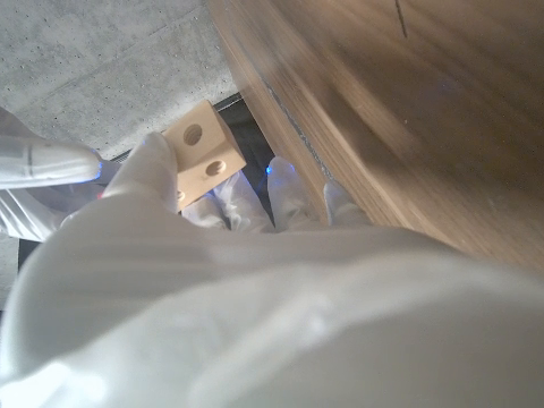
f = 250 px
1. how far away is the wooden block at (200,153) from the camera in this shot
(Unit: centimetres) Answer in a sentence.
Measured from the camera, the wooden block at (200,153) is 11.8 centimetres away.
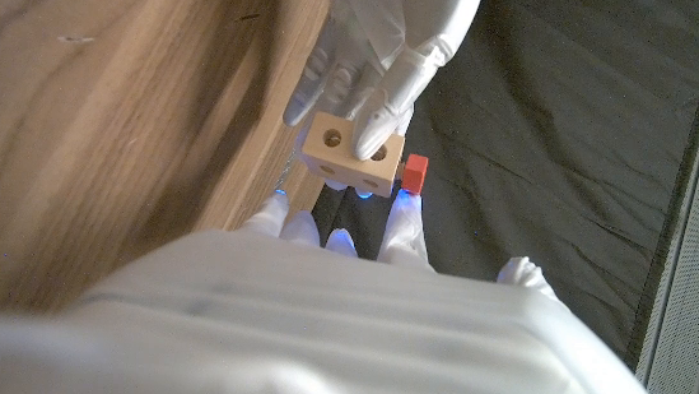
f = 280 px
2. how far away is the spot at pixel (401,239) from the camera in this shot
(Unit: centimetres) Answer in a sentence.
Measured from the camera, the spot at pixel (401,239) is 12.5 centimetres away.
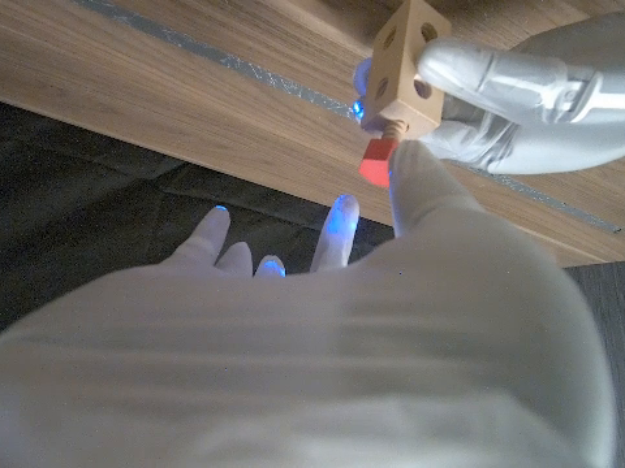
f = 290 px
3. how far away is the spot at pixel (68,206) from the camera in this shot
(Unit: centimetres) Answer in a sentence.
Measured from the camera, the spot at pixel (68,206) is 43.9 centimetres away.
